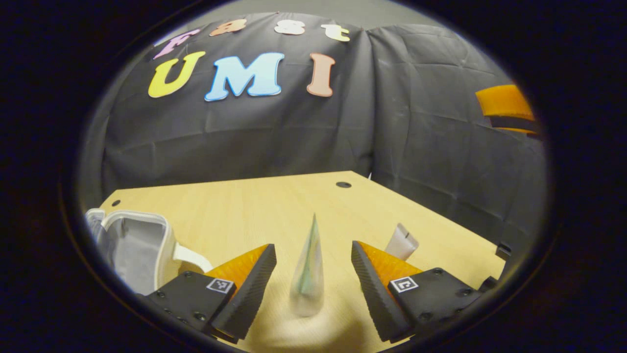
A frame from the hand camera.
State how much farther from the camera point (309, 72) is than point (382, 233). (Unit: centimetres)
Point (309, 72) is 38.9 centimetres farther back.
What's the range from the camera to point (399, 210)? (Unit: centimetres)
About 44.3 centimetres.
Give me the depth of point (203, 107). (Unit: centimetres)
Estimated at 55.9 centimetres.
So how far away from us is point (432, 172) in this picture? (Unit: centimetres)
It's about 60.8 centimetres away.
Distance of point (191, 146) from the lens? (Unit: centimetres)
Roughly 59.1 centimetres.
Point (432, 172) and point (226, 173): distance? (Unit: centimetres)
Around 105.5 centimetres.
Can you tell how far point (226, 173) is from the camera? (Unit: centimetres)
Depth: 71.4 centimetres.
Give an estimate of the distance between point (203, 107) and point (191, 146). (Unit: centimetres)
approx 23.6 centimetres
